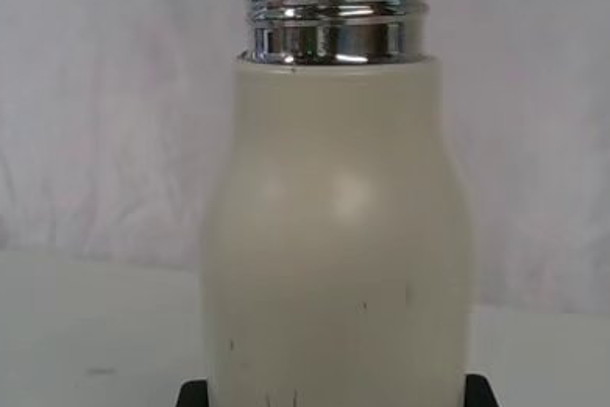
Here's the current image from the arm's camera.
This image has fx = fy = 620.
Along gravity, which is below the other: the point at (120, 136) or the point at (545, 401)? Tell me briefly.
Of the point at (120, 136) and the point at (545, 401), the point at (545, 401) is lower.
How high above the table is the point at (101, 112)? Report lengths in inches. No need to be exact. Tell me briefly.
Relative to the table, the height of the point at (101, 112) is 5 inches.
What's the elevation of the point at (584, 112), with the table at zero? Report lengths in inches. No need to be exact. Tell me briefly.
Measured up from the table, the point at (584, 112) is at 6 inches.
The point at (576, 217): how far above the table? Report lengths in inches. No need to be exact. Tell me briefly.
Relative to the table, the height of the point at (576, 217) is 2 inches.
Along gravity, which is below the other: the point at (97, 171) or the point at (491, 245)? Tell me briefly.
The one that's lower is the point at (491, 245).
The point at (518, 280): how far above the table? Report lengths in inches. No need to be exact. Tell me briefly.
Relative to the table, the height of the point at (518, 280) is 0 inches.
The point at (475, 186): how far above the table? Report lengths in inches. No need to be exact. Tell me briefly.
Measured up from the table, the point at (475, 186) is at 3 inches.
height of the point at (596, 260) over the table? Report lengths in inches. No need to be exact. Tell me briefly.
Measured up from the table, the point at (596, 260) is at 1 inch.
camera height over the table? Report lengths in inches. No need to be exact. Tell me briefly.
The lens's height over the table is 8 inches.
